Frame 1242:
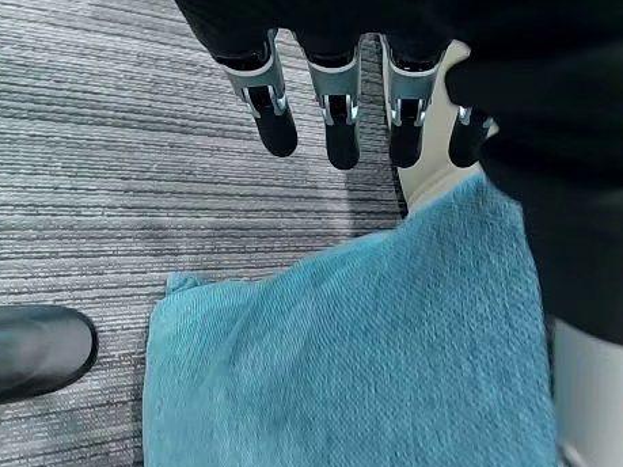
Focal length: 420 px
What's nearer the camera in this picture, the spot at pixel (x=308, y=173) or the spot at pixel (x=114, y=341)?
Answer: It looks like the spot at pixel (x=114, y=341) is nearer.
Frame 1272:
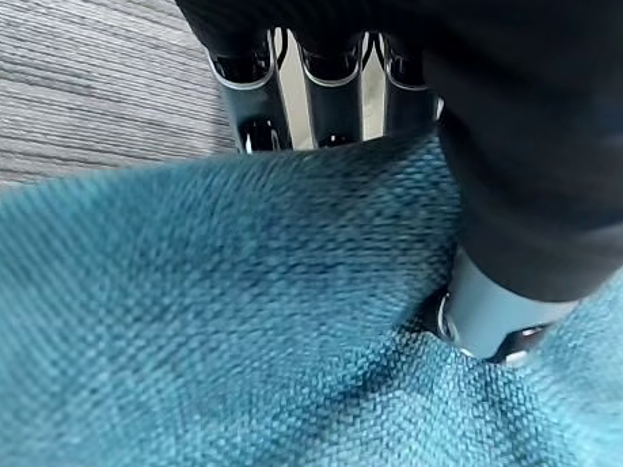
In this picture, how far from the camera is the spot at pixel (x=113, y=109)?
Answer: I'd estimate 0.855 metres.
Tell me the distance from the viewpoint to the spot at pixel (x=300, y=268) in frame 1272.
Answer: 0.116 metres.
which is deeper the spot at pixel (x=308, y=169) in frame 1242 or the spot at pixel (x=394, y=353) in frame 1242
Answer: I think the spot at pixel (x=308, y=169) in frame 1242.
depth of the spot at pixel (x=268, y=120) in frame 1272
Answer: 0.141 metres or so.
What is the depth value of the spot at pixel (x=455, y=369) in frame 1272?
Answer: 0.121 metres.
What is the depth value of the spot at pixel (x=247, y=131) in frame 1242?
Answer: I'd say 0.550 metres.
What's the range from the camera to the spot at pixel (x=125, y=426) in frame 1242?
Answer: Roughly 0.404 metres.
